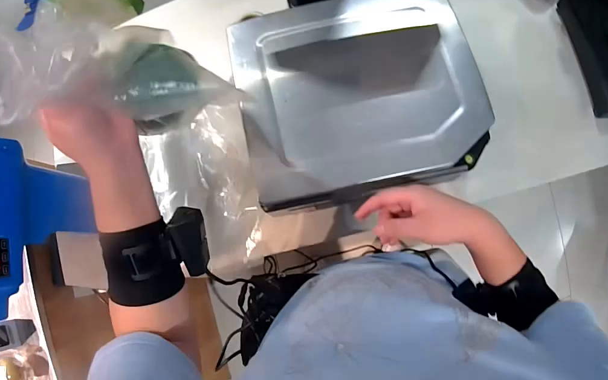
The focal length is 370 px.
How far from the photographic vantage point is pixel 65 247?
2.129 feet

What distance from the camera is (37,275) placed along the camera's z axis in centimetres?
58.3

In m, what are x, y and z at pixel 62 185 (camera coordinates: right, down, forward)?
(-0.359, -0.014, 0.473)

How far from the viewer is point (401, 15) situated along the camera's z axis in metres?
0.512

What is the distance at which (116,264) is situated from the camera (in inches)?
13.07

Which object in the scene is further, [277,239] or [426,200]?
[277,239]

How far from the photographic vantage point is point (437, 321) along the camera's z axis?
11.82 inches

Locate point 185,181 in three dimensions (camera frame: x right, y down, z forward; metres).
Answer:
(-0.197, -0.015, 0.600)

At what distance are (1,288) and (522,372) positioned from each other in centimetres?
57.2

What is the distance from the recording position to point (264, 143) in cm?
50.9

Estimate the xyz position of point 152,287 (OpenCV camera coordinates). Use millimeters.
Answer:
(-151, 96, 342)

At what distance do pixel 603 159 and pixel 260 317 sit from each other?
743mm

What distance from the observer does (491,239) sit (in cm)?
37.8

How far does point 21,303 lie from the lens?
0.558 meters

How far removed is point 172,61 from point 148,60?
0.080 feet

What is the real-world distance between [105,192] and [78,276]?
48.1cm

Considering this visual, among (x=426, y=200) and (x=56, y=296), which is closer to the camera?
(x=426, y=200)

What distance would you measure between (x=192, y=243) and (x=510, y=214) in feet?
4.355

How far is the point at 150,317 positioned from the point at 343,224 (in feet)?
1.229

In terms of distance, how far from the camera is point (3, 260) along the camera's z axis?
0.361 meters
